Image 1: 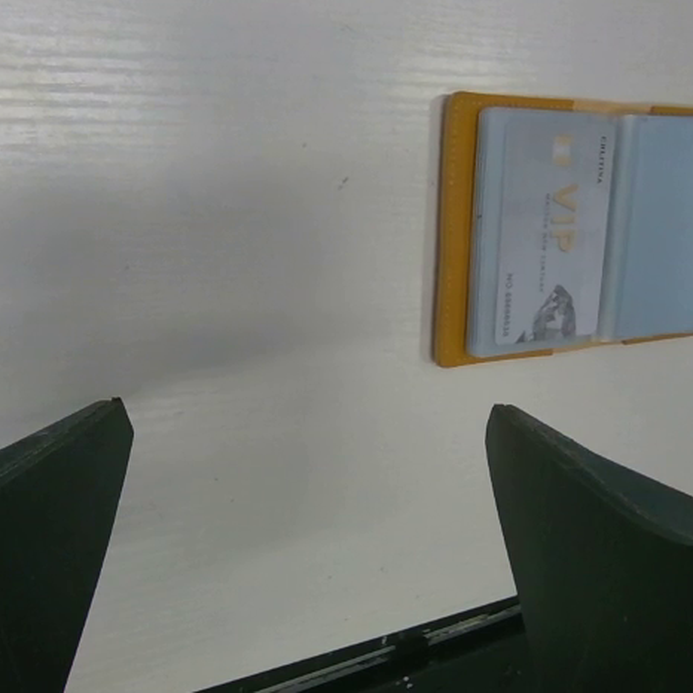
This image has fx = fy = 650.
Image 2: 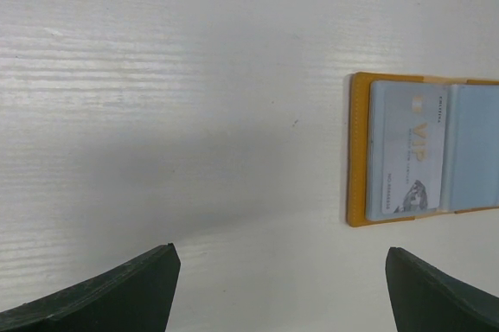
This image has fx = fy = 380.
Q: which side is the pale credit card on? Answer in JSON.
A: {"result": "right"}
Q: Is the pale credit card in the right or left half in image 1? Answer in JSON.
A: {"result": "right"}
